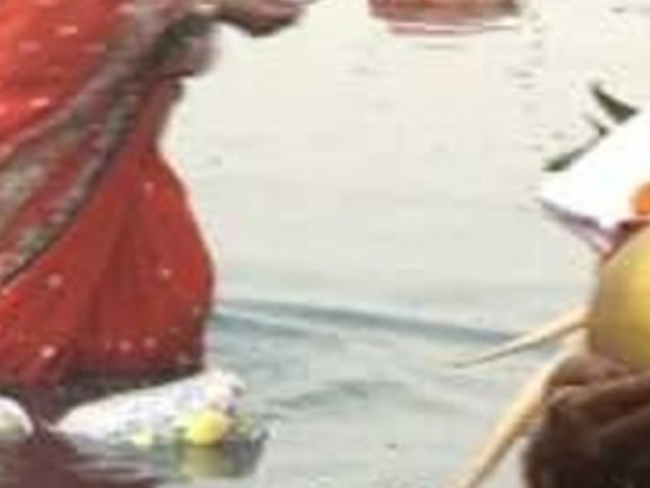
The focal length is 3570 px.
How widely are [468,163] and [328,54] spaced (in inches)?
84.4

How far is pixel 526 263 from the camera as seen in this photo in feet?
25.3

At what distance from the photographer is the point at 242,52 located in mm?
11027

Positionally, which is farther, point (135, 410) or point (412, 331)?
point (412, 331)

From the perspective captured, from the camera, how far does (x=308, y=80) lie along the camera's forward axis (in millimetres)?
10536

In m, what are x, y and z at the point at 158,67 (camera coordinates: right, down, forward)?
(-0.28, -0.30, 5.99)

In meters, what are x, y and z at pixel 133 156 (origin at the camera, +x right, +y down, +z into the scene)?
(-0.32, -0.15, 6.01)

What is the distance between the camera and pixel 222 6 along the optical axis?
19.7ft

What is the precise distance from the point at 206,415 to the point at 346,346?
0.94 m

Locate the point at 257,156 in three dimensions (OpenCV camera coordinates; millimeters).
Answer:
(-171, -223, 9084)

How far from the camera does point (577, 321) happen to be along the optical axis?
3.12 metres

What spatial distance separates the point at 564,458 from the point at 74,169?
3.06 metres

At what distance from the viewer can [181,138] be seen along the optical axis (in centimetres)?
933

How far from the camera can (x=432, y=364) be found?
6.81 m

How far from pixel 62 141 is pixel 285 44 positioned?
213 inches

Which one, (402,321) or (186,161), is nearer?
(402,321)

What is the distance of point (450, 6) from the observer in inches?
480

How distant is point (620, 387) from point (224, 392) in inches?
129

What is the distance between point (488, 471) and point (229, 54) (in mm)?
7807

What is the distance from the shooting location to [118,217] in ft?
19.6

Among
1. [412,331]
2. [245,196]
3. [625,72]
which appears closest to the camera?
[412,331]

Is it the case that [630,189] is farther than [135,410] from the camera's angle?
No

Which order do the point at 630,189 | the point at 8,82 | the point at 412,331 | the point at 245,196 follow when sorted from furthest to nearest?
the point at 245,196, the point at 412,331, the point at 8,82, the point at 630,189
